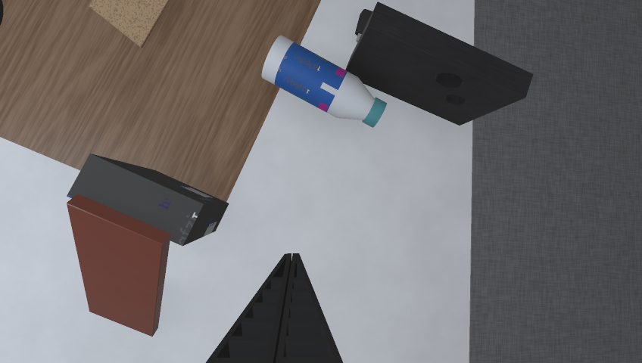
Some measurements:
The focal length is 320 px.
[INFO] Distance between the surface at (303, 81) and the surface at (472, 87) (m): 0.161
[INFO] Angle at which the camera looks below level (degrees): 82
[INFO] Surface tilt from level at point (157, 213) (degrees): 0
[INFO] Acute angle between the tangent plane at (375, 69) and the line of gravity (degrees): 0
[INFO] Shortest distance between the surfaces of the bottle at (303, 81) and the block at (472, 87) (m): 0.008
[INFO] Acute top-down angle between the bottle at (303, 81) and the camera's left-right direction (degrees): 27
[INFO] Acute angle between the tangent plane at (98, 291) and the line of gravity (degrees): 44
